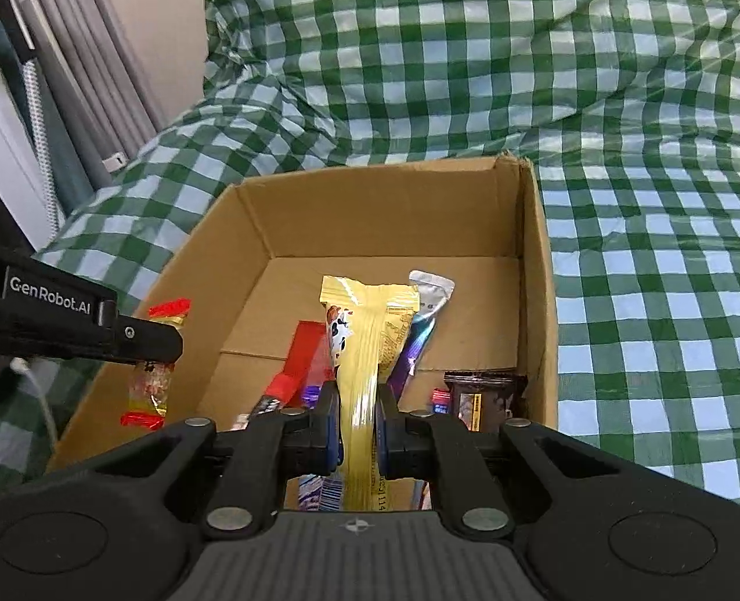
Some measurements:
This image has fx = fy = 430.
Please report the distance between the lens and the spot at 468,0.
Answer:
18.1 in
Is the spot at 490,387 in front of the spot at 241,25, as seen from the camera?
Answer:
Yes
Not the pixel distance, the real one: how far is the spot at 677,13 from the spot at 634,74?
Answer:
4.9 in
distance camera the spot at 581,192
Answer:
18.4 in
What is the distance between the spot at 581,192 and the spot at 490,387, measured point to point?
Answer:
12.7 in
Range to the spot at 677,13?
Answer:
14.4 in
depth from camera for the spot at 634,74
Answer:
17.0 in
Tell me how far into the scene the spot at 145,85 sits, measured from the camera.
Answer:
33.0 in
